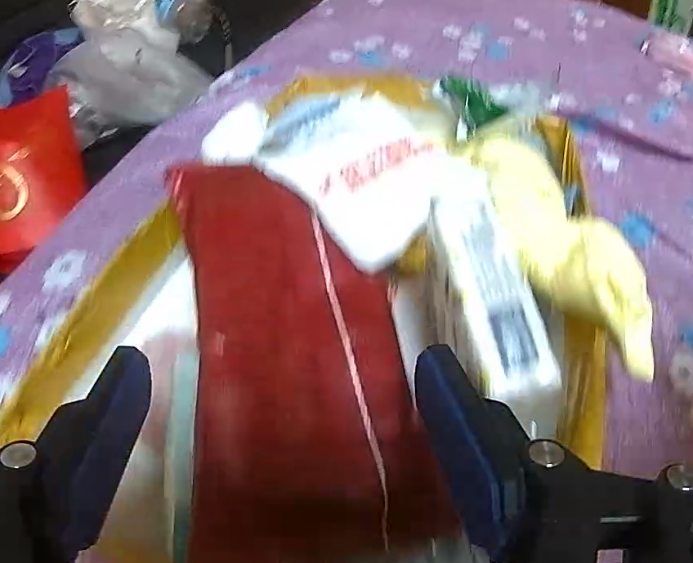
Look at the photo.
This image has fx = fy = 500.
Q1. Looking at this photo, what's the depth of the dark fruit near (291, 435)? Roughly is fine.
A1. Can't see any dark fruit.

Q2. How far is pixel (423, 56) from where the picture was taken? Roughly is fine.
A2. About 0.41 meters.

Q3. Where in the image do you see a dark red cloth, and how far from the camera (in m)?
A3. (291, 341), 0.13 meters

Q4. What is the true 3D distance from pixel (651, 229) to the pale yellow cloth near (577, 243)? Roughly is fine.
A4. About 0.14 meters.

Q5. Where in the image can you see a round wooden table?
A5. Not in view.

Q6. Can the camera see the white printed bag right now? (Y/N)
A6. Y.

